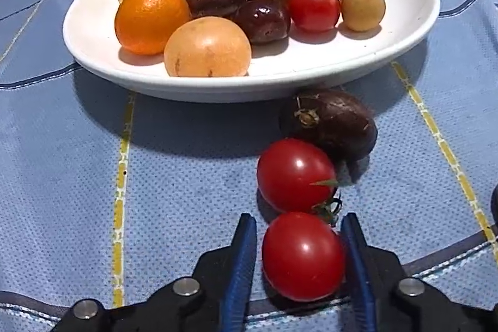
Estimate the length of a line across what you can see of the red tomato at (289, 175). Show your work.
Real span ≈ 2.9 cm
Edge pixels: (256, 176), (335, 174)
Span in the image = √((335 - 256)² + (176 - 174)²) = 79 px
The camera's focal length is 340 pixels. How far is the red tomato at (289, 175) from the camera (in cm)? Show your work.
Depth = focal length · real span / span in the image = 340 · 2.9 / 79 = 12.5 cm
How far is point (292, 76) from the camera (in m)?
0.126
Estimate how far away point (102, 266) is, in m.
0.114
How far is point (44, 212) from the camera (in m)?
0.127
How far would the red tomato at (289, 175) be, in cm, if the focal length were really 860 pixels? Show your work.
Depth = focal length · real span / span in the image = 860 · 2.9 / 79 = 31.6 cm
